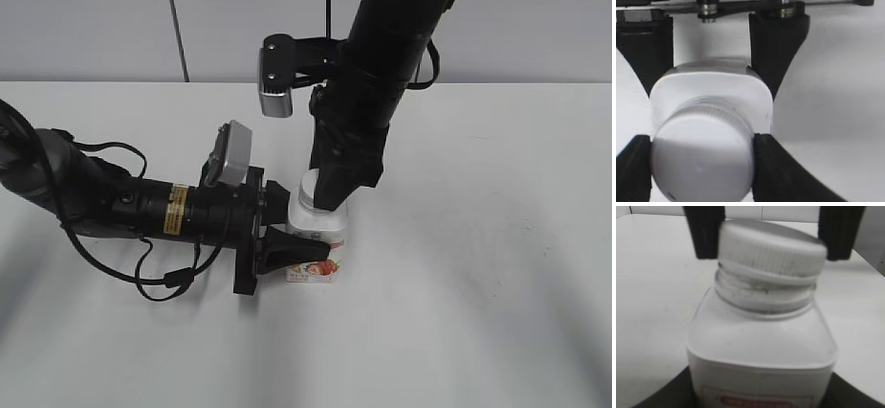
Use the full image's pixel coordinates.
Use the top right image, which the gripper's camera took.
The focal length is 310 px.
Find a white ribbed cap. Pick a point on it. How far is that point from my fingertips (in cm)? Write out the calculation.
Where the fingertips would meet: at (703, 159), depth: about 12.1 cm
White ribbed cap: at (701, 171), depth: about 11.2 cm
Ahead = object depth - fingertip depth = 11.2 - 12.1 = -0.9 cm
Right of the fingertips: about -0.1 cm
Down from the fingertips: about 0.2 cm
Total distance = sqrt(ahead^2 + right^2 + down^2) = sqrt((-0.9)^2 + (-0.1)^2 + 0.2^2) = 0.9 cm
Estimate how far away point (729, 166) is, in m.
0.110
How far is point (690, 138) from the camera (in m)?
0.111
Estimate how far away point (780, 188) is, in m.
0.085
